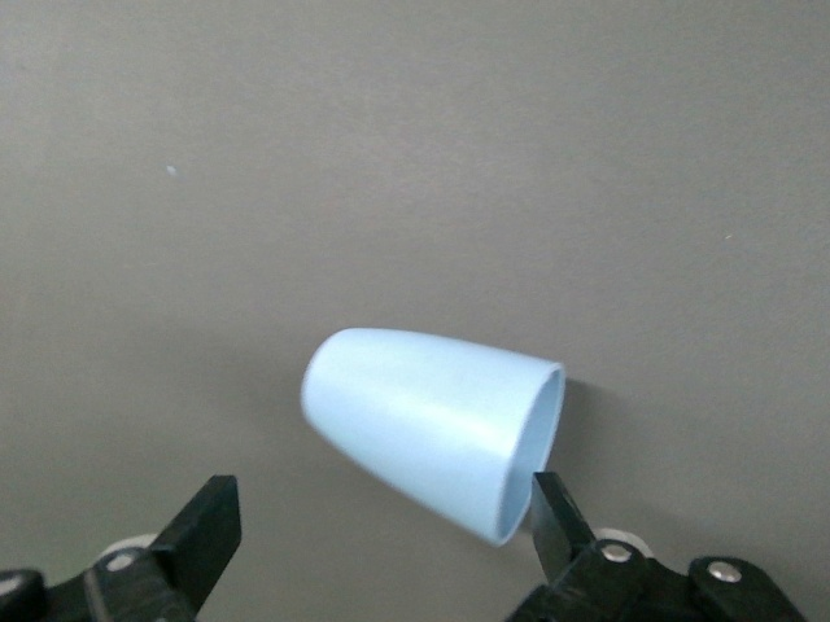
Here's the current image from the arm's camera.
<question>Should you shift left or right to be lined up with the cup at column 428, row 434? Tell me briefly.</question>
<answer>Compared with the jaws, the cup at column 428, row 434 is off to the right.</answer>
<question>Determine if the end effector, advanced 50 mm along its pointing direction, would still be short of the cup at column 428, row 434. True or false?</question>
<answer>False.</answer>
